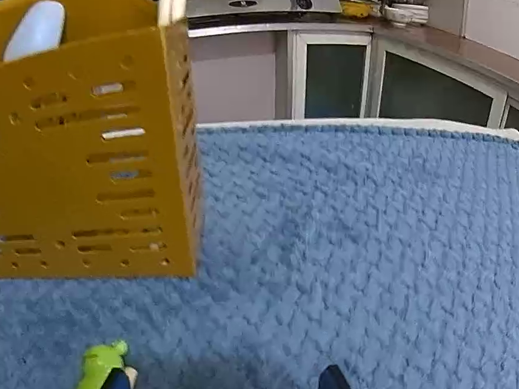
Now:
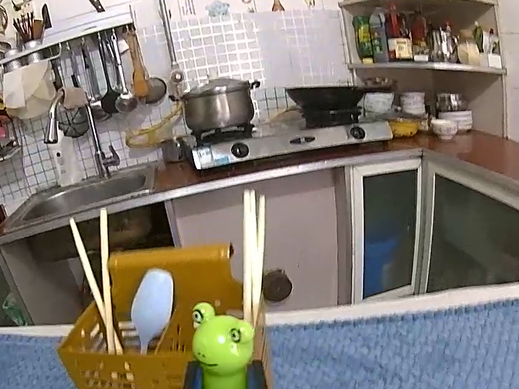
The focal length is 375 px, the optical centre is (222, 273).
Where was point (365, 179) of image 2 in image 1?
[309, 48]
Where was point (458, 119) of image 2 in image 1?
[412, 11]
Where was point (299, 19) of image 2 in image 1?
out of view
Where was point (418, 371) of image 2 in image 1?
[396, 178]
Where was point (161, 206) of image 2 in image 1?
hidden
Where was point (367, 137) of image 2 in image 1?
[314, 8]
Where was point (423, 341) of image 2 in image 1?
[396, 153]
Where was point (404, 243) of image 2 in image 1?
hidden
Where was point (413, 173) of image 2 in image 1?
[361, 49]
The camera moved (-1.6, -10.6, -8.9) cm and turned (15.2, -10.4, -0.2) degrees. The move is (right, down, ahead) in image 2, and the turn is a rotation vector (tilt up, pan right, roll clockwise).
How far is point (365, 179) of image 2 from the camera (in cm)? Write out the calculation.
Match in image 1: (309, 48)
Lens distortion: too large to triangulate
Depth by eye ≈ 114.7 cm
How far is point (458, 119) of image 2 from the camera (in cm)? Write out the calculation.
Match in image 1: (412, 11)
Lens distortion: too large to triangulate
Depth by eye ≈ 131.1 cm
